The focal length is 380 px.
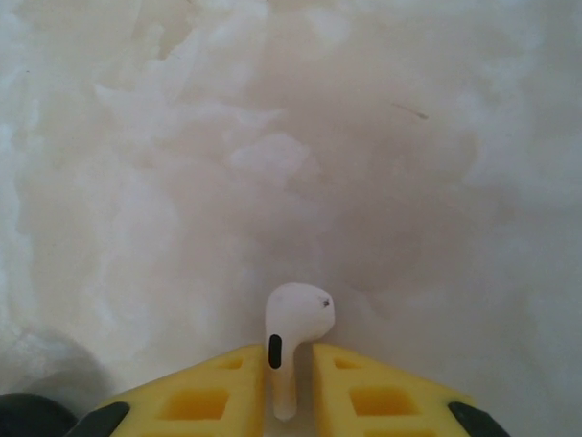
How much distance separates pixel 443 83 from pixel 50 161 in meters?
0.117

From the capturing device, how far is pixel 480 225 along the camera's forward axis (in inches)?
3.58

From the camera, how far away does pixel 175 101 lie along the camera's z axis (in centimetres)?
11.0

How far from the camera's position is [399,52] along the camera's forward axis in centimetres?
9.9

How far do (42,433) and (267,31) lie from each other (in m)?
0.120

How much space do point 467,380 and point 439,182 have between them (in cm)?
4.7

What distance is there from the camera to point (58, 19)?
121 millimetres

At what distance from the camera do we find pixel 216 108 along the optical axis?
0.352ft

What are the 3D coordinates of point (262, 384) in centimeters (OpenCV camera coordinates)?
(-0.6, 3.7, 8.3)

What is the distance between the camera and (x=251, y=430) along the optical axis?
6.6 cm

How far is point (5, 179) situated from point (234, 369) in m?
0.099

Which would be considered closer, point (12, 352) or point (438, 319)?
point (438, 319)

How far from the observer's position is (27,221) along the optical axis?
0.377ft

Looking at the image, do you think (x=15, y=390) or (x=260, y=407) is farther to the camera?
(x=15, y=390)

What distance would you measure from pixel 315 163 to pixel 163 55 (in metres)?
0.058

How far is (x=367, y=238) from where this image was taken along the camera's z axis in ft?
0.313

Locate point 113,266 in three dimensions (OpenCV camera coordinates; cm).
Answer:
(-5.1, 1.4, 10.8)

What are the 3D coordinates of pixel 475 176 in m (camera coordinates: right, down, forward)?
(0.045, -0.010, 0.092)

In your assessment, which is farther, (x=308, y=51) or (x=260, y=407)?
(x=308, y=51)

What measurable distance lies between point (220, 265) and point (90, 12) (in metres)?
0.092

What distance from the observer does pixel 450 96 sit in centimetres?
9.6
